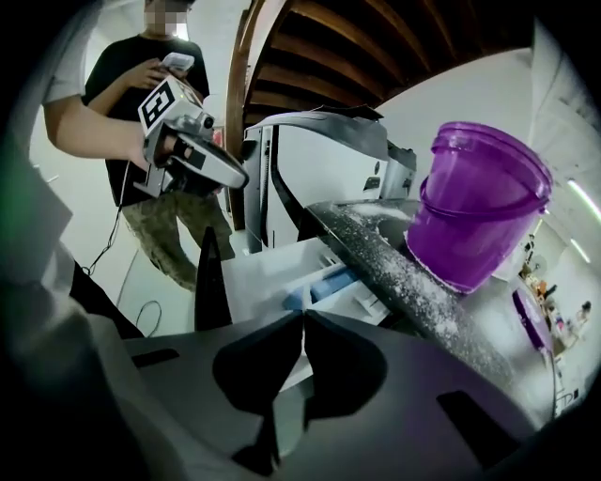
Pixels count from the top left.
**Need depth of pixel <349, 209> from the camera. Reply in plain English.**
It's 25.1 centimeters away.

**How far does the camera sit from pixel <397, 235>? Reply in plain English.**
Pixel <397, 235> sits about 20.0 centimeters away.

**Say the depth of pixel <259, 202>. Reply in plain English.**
64.7 centimeters from the camera.

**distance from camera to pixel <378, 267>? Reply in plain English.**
It's roughly 13.4 centimeters from the lens.

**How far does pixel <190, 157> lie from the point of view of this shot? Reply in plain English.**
Somewhere near 13.3 centimeters.

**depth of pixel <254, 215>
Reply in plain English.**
Its depth is about 74.3 centimeters.

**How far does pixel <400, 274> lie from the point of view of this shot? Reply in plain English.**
It's 12.7 centimeters away.

